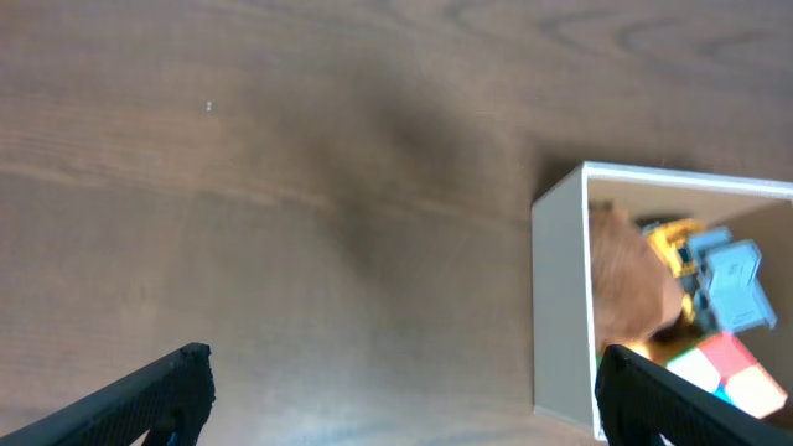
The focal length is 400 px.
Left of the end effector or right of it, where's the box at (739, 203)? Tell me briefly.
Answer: I'd say right.
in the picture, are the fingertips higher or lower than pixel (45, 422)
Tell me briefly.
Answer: In the picture, the fingertips appear higher than pixel (45, 422).
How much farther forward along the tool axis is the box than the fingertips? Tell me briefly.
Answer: 9.3 inches or so.
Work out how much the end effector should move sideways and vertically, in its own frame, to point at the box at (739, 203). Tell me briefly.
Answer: Shift 11.2 inches to the right and 2.3 inches down.
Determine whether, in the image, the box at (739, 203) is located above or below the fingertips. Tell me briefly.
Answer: In the image, the box at (739, 203) is above the fingertips.
